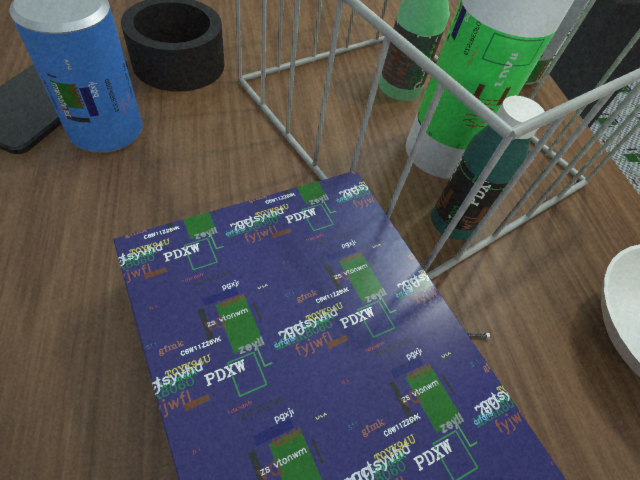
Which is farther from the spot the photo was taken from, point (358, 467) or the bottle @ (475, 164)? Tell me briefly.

Of point (358, 467) and the bottle @ (475, 164), the one farther from the camera is the bottle @ (475, 164).

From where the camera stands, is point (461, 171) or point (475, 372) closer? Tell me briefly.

Between point (461, 171) and point (475, 372), the one that comes first in depth is point (475, 372).

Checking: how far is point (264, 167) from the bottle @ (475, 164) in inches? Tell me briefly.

The segment joining point (264, 167) and the bottle @ (475, 164) has a length of 7.5 inches.

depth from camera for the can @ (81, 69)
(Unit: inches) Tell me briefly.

The depth of the can @ (81, 69) is 12.7 inches.

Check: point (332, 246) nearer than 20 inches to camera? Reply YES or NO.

YES

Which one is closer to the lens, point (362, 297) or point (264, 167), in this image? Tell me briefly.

Between point (264, 167) and point (362, 297), the nearer to the camera turns out to be point (362, 297).

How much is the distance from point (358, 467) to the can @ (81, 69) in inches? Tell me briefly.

The 3D distance between point (358, 467) and the can @ (81, 69) comes to 13.1 inches.

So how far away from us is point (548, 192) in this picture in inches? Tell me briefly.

The distance from the camera to point (548, 192) is 14.8 inches.

